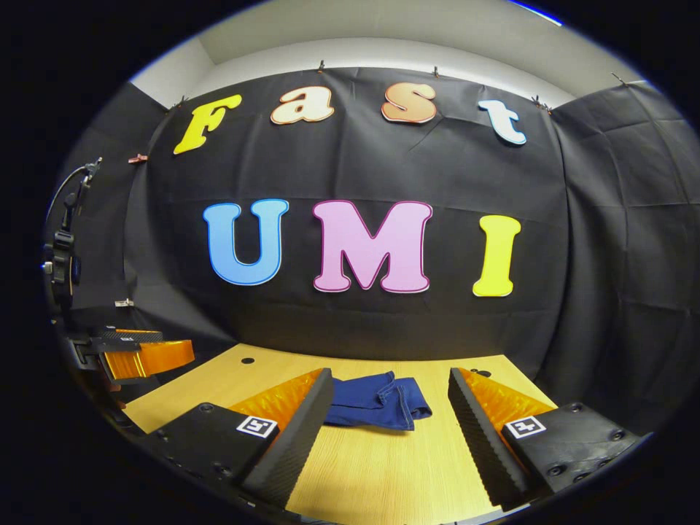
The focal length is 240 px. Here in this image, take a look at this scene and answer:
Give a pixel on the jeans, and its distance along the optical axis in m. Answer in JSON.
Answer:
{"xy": [377, 402], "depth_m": 0.493}

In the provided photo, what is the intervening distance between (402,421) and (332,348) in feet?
1.375

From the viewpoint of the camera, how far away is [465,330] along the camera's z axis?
690 mm

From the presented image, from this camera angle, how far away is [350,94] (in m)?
0.668

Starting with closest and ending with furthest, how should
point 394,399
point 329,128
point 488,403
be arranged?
point 488,403 < point 394,399 < point 329,128

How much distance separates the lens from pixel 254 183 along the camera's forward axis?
0.739 m

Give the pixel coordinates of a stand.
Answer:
(61, 255)

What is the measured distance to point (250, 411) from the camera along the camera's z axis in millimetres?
80

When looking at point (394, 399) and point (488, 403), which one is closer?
point (488, 403)

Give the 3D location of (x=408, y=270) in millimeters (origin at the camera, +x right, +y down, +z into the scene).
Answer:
(177, 29, 689)

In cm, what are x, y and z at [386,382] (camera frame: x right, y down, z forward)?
(9.5, 39.6, 59.1)

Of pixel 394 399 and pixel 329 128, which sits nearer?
pixel 394 399

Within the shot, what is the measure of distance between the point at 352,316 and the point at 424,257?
12.28 inches

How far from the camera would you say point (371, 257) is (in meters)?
0.701

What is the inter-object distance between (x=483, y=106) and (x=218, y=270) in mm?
1285

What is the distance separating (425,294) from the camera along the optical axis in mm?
693

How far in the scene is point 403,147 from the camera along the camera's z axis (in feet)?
2.221

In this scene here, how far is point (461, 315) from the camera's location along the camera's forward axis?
2.244 ft

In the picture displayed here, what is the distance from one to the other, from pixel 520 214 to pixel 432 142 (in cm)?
42.3
